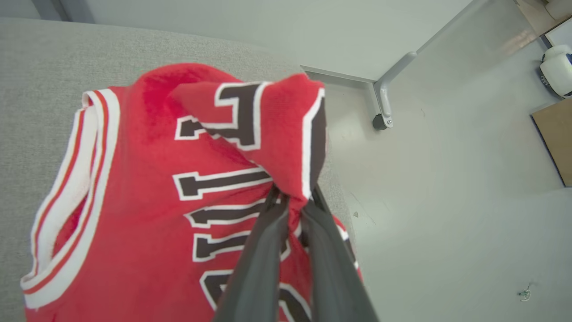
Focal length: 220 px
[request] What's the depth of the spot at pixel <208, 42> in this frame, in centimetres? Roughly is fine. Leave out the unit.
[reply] 31
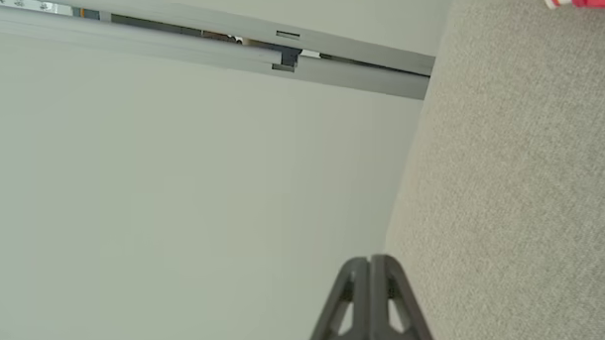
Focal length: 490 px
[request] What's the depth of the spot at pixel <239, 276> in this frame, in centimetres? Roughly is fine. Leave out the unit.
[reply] 95
